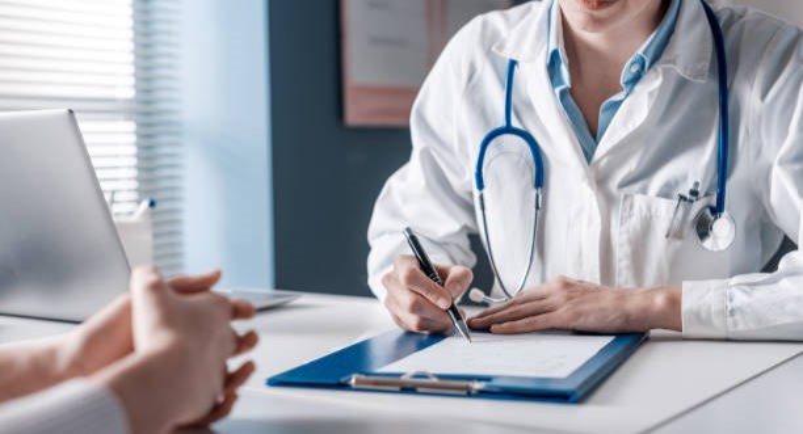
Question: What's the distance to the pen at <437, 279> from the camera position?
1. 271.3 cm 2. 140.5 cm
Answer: 2

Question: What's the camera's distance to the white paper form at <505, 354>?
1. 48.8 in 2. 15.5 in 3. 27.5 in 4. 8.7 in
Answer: 1

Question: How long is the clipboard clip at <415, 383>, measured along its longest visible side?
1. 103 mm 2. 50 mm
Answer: 1

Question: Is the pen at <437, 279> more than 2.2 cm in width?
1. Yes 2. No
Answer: 2

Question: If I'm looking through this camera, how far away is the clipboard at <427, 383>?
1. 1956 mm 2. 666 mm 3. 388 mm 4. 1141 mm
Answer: 4

